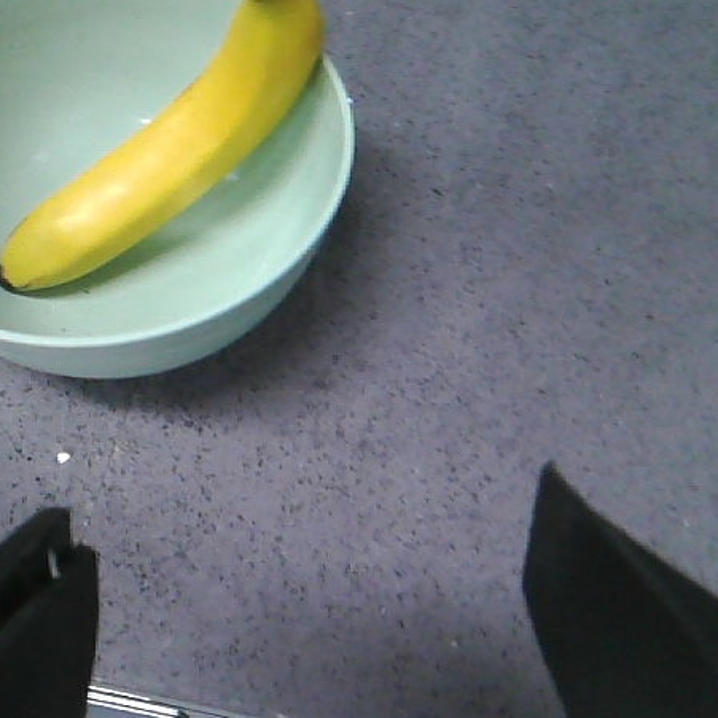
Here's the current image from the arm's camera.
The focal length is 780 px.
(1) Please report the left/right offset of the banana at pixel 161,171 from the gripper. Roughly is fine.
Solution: left 0.06 meters
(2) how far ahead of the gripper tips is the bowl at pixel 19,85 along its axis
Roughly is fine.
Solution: 0.29 meters
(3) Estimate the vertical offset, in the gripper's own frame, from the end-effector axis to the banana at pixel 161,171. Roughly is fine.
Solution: up 0.02 meters
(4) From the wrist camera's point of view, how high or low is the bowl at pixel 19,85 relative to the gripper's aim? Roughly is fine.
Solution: up 0.05 meters
